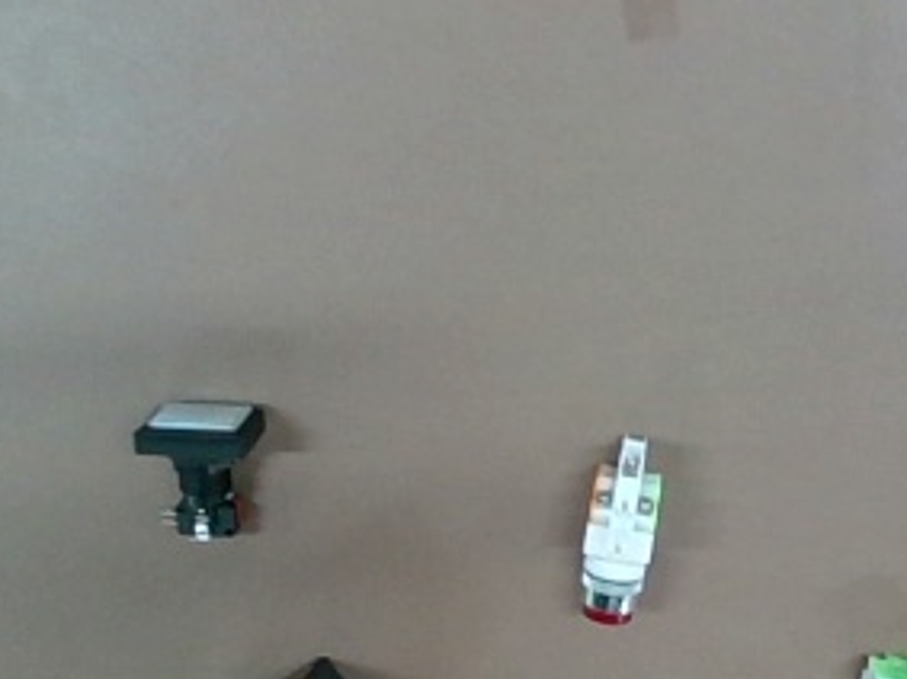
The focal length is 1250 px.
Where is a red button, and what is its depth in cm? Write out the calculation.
Location: (620, 539)
Endpoints: (605, 623), (636, 436)
Size in pixels = sqrt((636 - 605)^2 + (623 - 436)^2) = 190 px
Physical size: about 8.5 cm
Distance = focal length * physical size / size in pixels = 1250 * 8.5 / 190 = 55.9 cm
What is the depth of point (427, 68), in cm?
56.3
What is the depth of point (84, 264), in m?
0.580
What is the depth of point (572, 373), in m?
0.579
